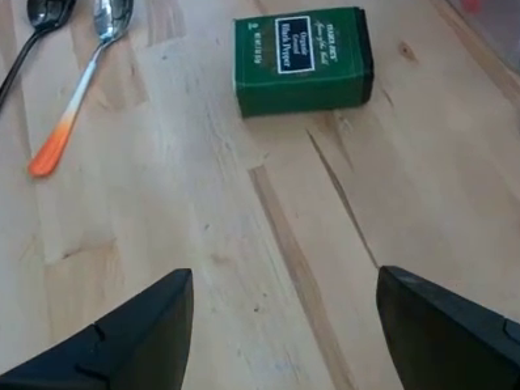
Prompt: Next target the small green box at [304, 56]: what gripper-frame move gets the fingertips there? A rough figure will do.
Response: Right 0.02 m, then up 0.06 m, then forward 0.17 m

